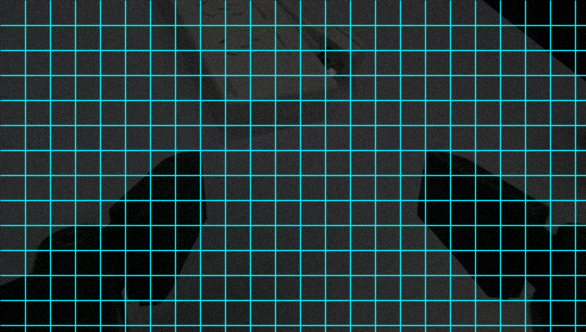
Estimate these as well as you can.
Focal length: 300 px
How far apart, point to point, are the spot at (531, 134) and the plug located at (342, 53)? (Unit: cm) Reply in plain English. They're about 22.5 centimeters apart.
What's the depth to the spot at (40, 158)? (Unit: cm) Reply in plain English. The depth is 14.9 centimeters.
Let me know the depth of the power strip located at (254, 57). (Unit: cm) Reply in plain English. The power strip located at (254, 57) sits about 20.4 centimeters away.
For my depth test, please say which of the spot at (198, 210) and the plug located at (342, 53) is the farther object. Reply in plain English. The plug located at (342, 53) is more distant.
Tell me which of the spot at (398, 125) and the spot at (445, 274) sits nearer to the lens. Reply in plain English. The closer one is the spot at (445, 274).
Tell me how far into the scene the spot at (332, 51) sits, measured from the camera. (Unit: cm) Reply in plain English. I'd say 24.5 centimeters.
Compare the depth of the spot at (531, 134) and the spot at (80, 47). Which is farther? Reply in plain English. It's the spot at (531, 134).
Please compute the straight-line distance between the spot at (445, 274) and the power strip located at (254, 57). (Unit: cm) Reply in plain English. Around 18.5 centimeters, point to point.
